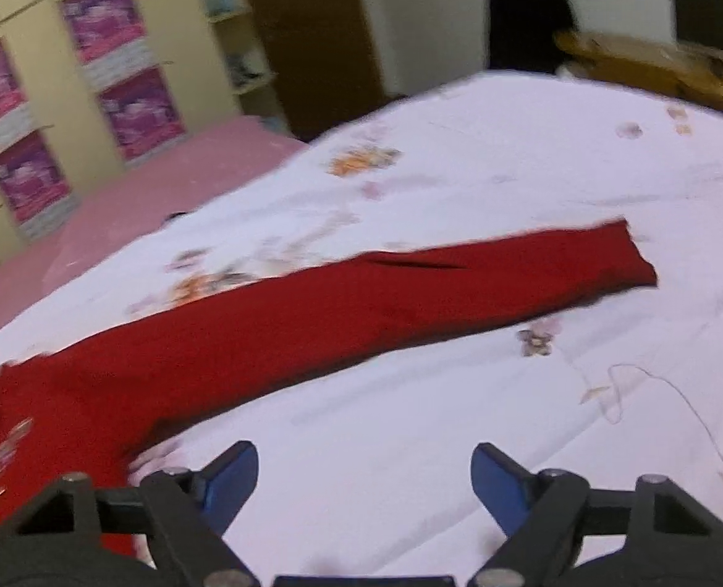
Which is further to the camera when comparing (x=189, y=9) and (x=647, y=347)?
(x=189, y=9)

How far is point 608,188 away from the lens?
373mm

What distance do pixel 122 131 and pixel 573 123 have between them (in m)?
2.406

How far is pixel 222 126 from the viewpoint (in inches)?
78.50

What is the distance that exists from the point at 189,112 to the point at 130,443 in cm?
247.4

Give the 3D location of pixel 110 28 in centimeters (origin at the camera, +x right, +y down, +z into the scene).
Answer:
(-130.4, -142.9, 186.0)

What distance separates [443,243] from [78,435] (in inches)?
12.74

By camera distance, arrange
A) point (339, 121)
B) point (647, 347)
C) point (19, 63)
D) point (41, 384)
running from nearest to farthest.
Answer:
point (647, 347), point (41, 384), point (19, 63), point (339, 121)

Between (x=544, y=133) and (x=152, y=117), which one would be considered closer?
(x=544, y=133)

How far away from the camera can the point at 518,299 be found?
0.290 meters

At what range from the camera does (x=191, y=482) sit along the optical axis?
89mm

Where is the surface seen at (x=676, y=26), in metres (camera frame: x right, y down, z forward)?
(1.037, -0.932, 1.076)

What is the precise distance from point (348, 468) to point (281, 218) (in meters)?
0.320

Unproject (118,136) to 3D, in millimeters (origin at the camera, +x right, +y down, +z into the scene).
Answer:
(-1321, -889, 2179)

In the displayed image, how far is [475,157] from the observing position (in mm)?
478

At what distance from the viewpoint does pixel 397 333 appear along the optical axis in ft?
0.972

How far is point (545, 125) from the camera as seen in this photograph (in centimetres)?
49.1

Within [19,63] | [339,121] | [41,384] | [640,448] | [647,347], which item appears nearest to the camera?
[640,448]

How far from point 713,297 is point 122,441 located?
0.416 m

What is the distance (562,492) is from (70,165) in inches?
106.57

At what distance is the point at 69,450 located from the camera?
10.58 inches

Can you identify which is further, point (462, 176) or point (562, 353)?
point (462, 176)

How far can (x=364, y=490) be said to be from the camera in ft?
0.733
